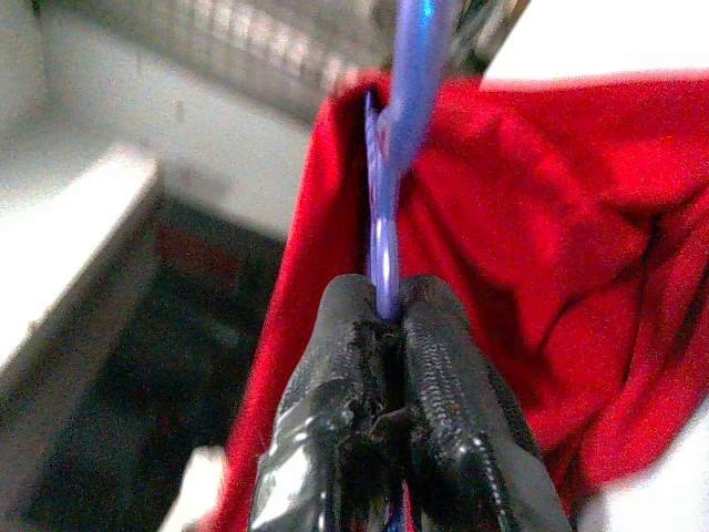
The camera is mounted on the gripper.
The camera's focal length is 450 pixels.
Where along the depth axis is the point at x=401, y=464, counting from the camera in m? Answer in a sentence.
In camera coordinates, the point at x=401, y=464 has a depth of 0.06m.
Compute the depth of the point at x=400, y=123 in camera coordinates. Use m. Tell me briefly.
Measured from the camera, the point at x=400, y=123 is 0.08m away.
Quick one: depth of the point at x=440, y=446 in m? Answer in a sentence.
From the look of it, the point at x=440, y=446 is 0.06m from the camera.
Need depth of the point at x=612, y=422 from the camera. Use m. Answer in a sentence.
From the viewpoint of this photo, the point at x=612, y=422 is 0.18m away.
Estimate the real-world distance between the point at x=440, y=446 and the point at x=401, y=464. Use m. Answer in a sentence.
Going straight from the point at x=440, y=446 to the point at x=401, y=464 covers 0.01m.
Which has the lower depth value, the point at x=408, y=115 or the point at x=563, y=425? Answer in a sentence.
Comparing the point at x=408, y=115 with the point at x=563, y=425, the nearer to the camera is the point at x=408, y=115.
